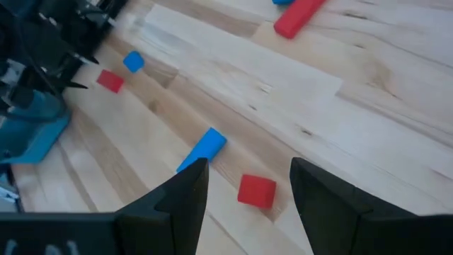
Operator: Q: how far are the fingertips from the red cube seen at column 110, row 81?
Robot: 16.6 in away.
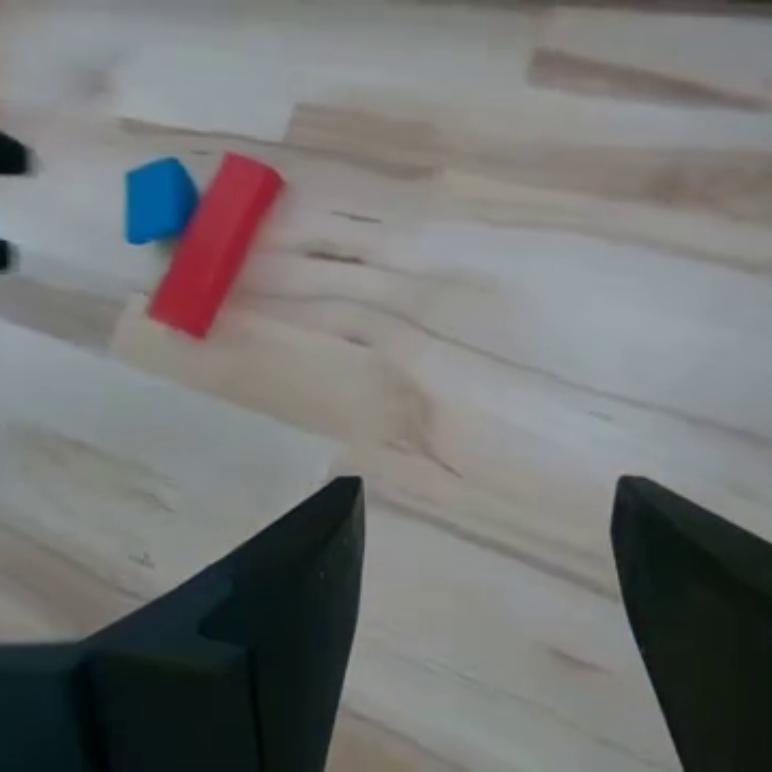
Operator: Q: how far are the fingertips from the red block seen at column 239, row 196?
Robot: 10.7 in away.
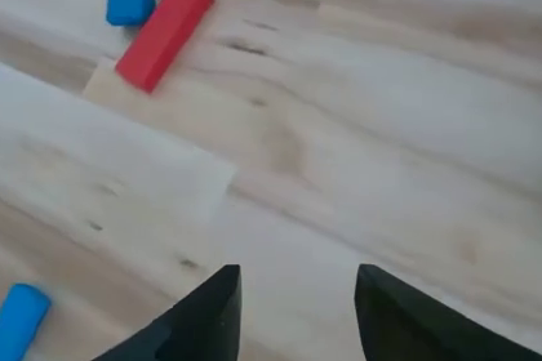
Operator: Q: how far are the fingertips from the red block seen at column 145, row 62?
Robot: 9.9 in away.
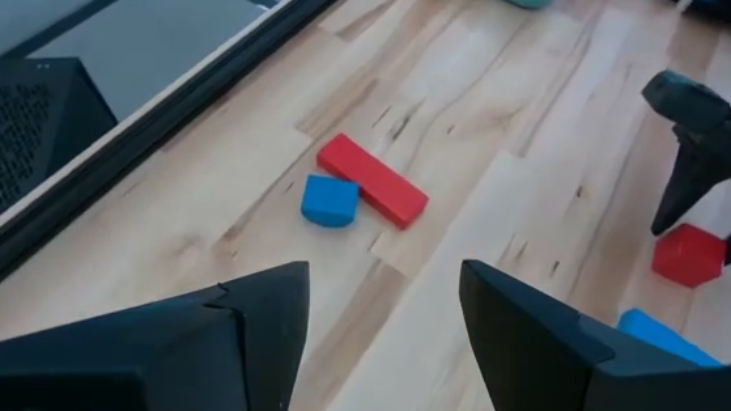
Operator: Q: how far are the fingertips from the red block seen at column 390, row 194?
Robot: 8.5 in away.
